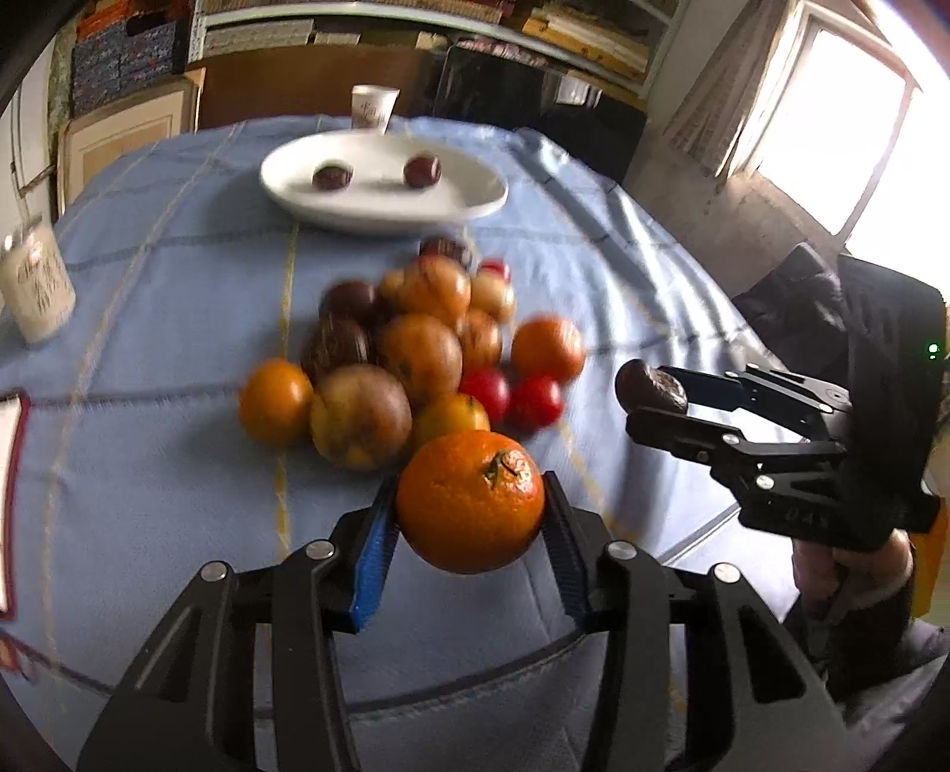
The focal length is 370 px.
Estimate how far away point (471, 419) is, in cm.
16.0
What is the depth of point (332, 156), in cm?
34.6
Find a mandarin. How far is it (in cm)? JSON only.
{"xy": [469, 497], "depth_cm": 9.2}
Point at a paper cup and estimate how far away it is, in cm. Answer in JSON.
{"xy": [374, 103], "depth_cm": 39.6}
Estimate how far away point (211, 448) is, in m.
0.148
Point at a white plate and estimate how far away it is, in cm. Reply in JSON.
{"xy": [377, 194], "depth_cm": 32.1}
